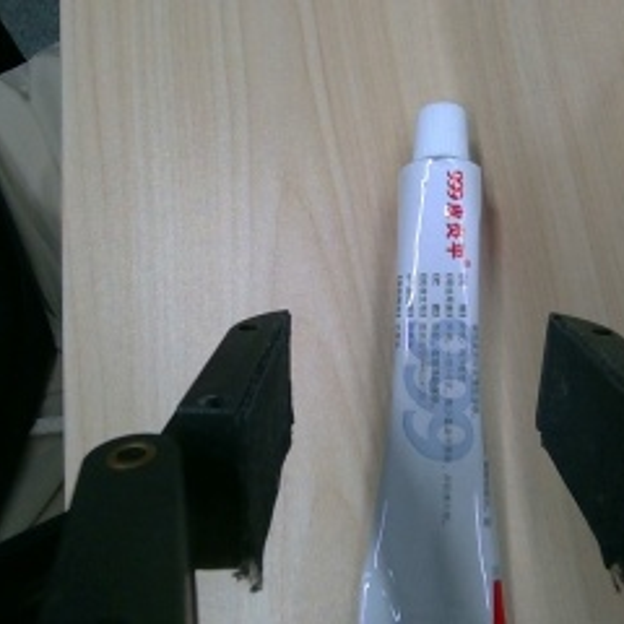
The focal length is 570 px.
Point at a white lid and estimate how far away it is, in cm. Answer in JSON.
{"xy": [443, 120], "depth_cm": 15.2}
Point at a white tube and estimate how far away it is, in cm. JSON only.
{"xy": [432, 560], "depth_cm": 12.6}
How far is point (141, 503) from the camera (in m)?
0.059
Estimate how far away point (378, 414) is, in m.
0.147
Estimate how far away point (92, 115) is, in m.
0.178
